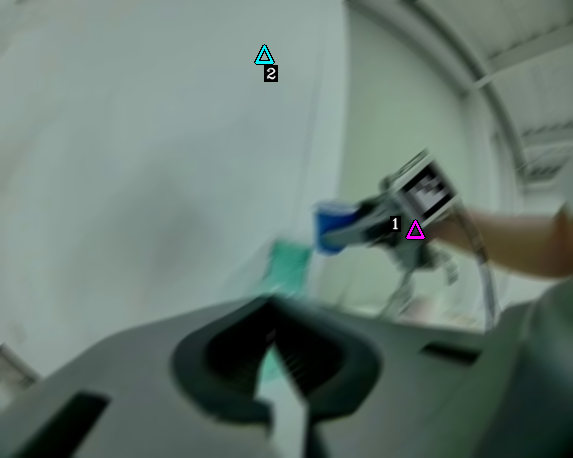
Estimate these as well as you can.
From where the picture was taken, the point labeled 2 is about 32.0 centimeters away.
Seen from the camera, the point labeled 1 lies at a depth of 19.3 centimeters.
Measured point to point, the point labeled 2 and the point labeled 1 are 52.0 centimeters apart.
